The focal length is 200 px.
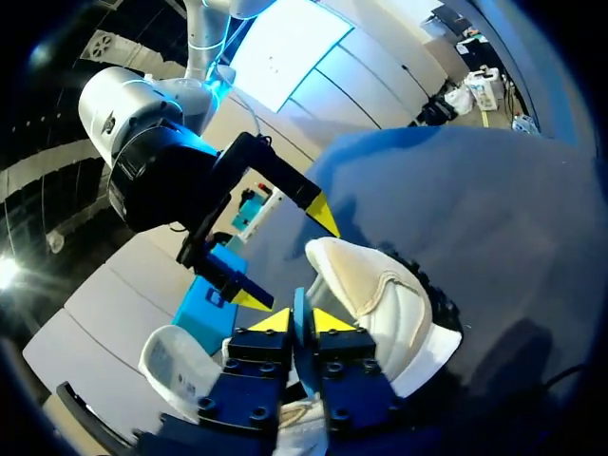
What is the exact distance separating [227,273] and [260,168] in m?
0.095

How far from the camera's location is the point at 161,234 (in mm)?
2217

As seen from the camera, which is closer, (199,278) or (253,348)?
(253,348)

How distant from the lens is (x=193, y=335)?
1.378 ft

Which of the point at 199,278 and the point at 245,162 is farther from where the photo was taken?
the point at 199,278

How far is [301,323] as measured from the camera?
0.095 metres

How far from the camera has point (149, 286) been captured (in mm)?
1676

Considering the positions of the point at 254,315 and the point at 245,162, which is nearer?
the point at 245,162

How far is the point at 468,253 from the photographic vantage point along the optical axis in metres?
0.131

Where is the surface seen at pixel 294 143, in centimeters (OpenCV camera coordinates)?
(-8.3, -98.1, 206.9)

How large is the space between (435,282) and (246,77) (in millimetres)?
1917

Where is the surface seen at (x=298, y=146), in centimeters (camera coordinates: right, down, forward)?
(-4.1, -95.1, 208.4)

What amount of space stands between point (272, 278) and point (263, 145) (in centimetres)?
36.7

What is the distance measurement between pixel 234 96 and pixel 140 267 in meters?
2.207

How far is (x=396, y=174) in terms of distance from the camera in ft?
0.983

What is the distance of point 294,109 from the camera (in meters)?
1.841

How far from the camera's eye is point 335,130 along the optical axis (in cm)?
195.0

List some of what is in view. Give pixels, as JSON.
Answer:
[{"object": "shoe", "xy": [381, 294]}]
